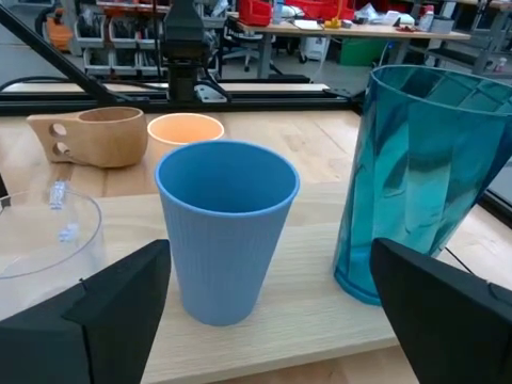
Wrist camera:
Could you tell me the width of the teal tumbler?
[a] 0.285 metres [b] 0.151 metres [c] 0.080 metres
[c]
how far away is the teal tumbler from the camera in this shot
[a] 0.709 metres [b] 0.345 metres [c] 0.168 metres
[c]
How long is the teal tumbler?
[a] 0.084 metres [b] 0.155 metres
[b]
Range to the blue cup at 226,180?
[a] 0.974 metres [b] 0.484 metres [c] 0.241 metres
[c]
